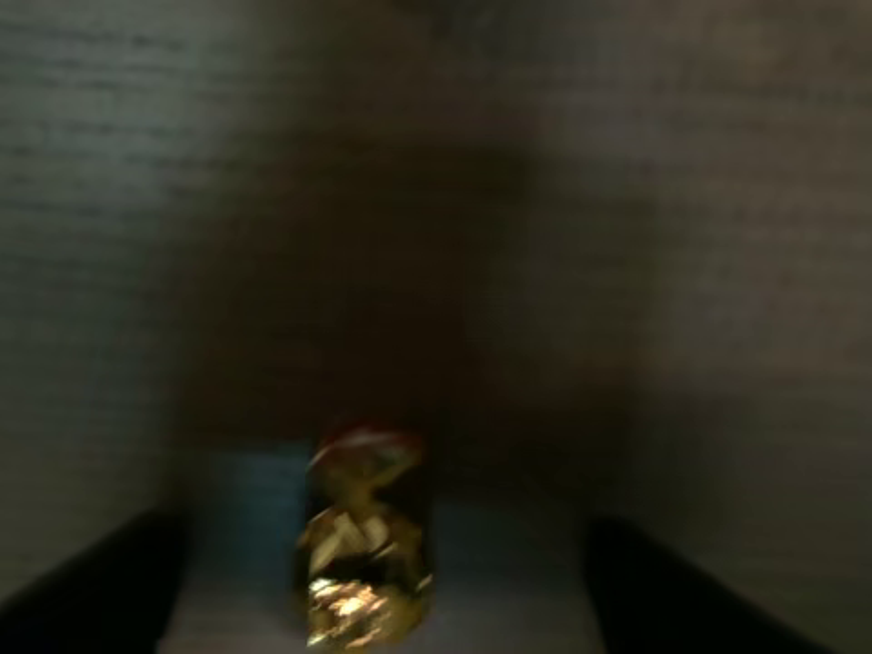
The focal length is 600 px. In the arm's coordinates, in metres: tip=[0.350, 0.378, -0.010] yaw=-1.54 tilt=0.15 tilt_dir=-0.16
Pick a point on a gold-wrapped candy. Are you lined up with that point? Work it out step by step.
Gold-wrapped candy: at (366, 538)
Where the gripper would land: (391, 515)
Error right in the picture ≈ -0.004 m
Error up in the picture ≈ 0.006 m (as if seen from straight overhead; perspective puts the point's pixel below the landing spot)
Picture right, in the arm's axes = (cos(yaw), sin(yaw)) = (cos(-1.54), sin(-1.54)) = (0.031, -1.000)
Picture up, in the arm's axes = (-sin(yaw), cos(yaw)) = (1.000, 0.031)
Move = error right × picture right + error up × picture up = -0.004 × (0.031, -1.000) + 0.006 × (1.000, 0.031) = (0.006, 0.004) m
Goal = tip + move = (0.350, 0.378) + (0.006, 0.004) = (0.356, 0.382) m
Length of the move = √(0.006² + 0.004²) = 0.007 m
Lined up (within 0.02 m)? 0.007 < 0.02, so yes
